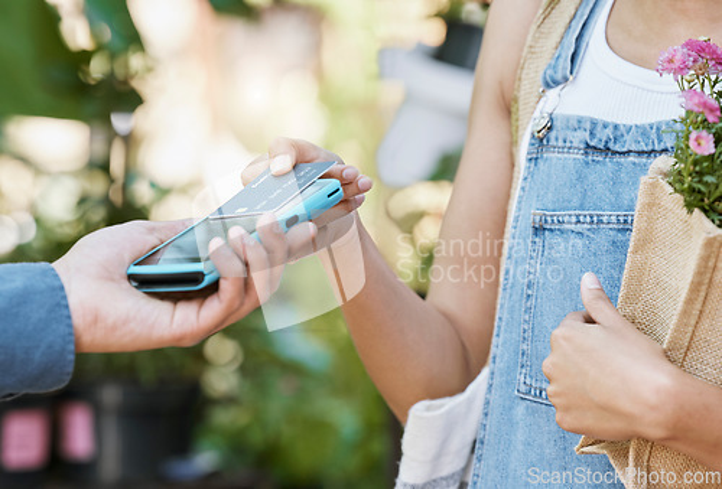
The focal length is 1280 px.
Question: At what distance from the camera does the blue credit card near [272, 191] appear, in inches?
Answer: Depth: 31 in.

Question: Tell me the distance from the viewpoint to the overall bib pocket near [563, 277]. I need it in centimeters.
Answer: The camera is 85 cm from the overall bib pocket near [563, 277].

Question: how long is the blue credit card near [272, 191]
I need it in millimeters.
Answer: That's around 85 mm.

